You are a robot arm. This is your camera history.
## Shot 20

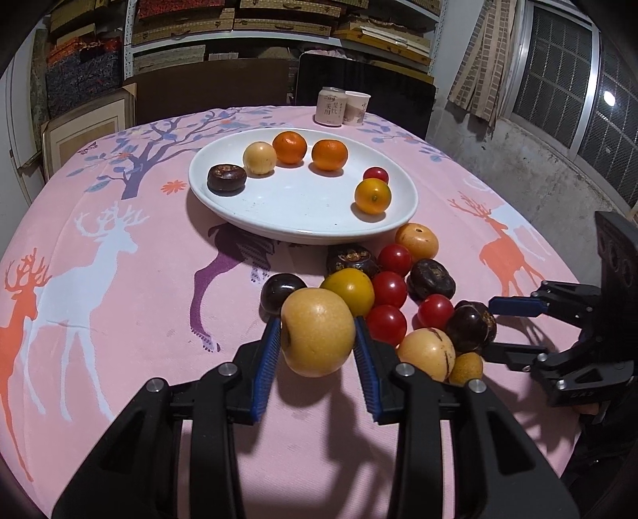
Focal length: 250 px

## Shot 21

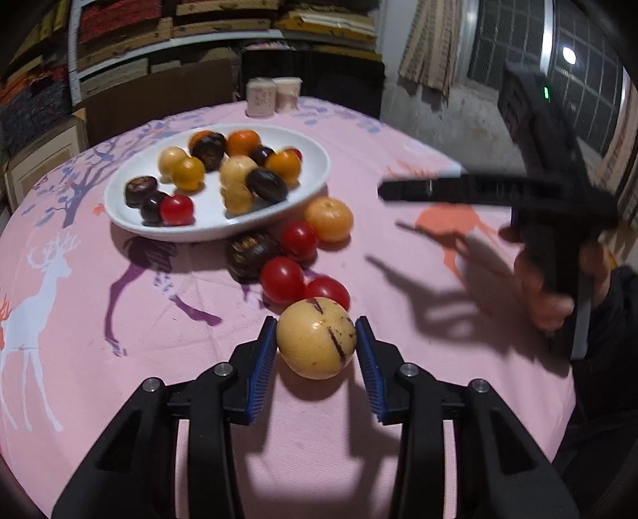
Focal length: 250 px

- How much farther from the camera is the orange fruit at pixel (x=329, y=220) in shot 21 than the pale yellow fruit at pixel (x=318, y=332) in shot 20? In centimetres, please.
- 9.2 cm.
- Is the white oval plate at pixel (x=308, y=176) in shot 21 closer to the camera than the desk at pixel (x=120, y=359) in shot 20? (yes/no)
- No.
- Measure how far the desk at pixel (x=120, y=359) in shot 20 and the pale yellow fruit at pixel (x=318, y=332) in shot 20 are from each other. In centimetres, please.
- 13.5 cm.
